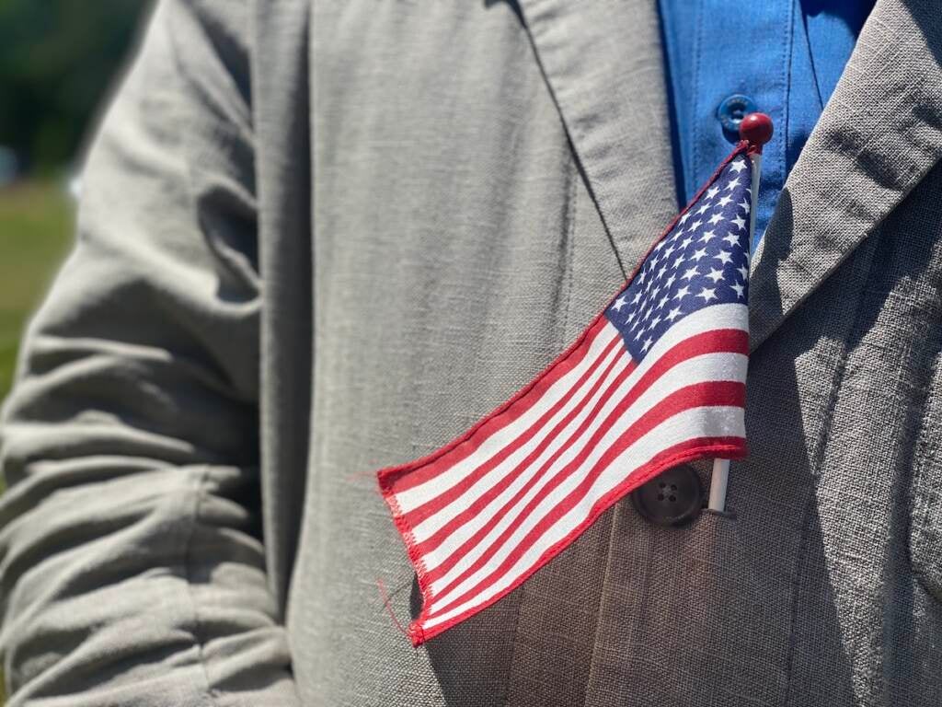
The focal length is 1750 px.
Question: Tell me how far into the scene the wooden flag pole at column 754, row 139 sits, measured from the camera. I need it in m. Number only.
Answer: 0.536

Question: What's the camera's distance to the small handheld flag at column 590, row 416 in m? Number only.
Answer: 0.542

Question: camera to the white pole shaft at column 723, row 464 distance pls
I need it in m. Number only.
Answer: 0.529

